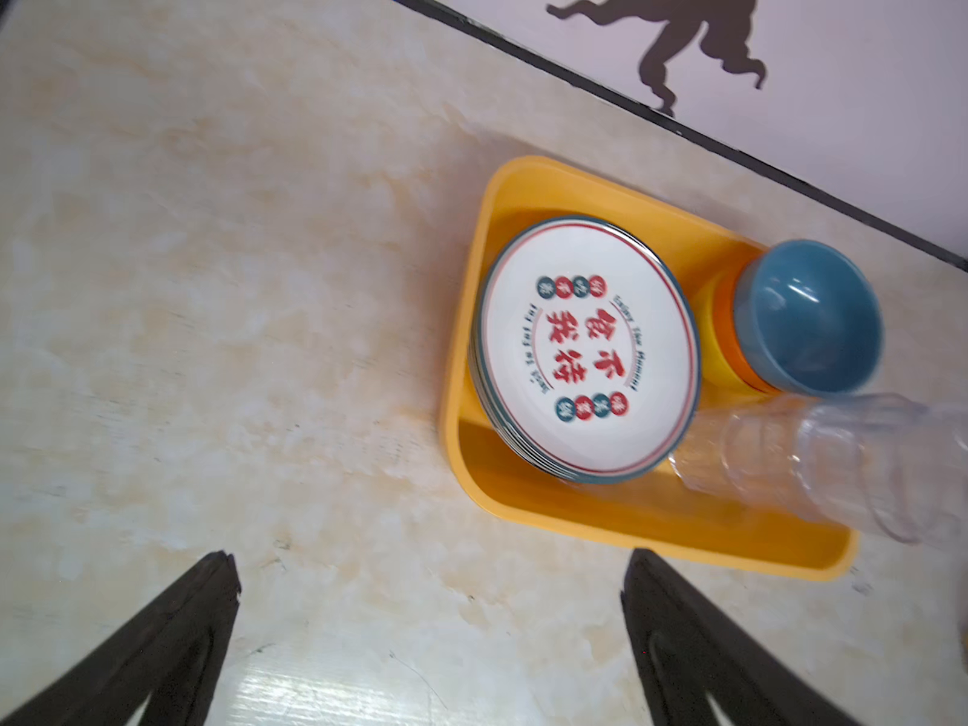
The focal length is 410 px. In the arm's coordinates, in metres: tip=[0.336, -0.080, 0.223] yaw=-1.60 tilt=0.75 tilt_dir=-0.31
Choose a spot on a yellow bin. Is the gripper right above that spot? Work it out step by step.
Yellow bin: at (634, 505)
Where the gripper would land: (346, 497)
Error right in the picture ≈ 0.244 m
Error up in the picture ≈ -0.012 m
Picture right, in the arm's axes = (cos(yaw), sin(yaw)) = (cos(-1.60), sin(-1.60)) = (-0.029, -1.000)
Picture up, in the arm's axes = (-sin(yaw), cos(yaw)) = (1.000, -0.029)
Move = error right × picture right + error up × picture up = 0.244 × (-0.029, -1.000) + (-0.012) × (1.000, -0.029) = (-0.019, -0.244) m
New position = tip + move = (0.336, -0.080) + (-0.019, -0.244) = (0.317, -0.324) m
Length of the move = √((-0.019)² + (-0.244)²) = 0.245 m
Lined up (within 0.02 m)? 0.245 ≥ 0.02, so no
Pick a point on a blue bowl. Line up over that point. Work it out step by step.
Blue bowl: at (808, 321)
Where the gripper would land: (346, 497)
Error right in the picture ≈ 0.376 m
Error up in the picture ≈ 0.129 m
Picture right, in the arm's axes = (cos(yaw), sin(yaw)) = (cos(-1.60), sin(-1.60)) = (-0.029, -1.000)
Picture up, in the arm's axes = (-sin(yaw), cos(yaw)) = (1.000, -0.029)
Move = error right × picture right + error up × picture up = 0.376 × (-0.029, -1.000) + 0.129 × (1.000, -0.029) = (0.118, -0.380) m
New position = tip + move = (0.336, -0.080) + (0.118, -0.380) = (0.454, -0.460) m
Length of the move = √(0.118² + (-0.380)²) = 0.398 m
Lined up before moving (within 0.02 m)? 0.398 ≥ 0.02, so no
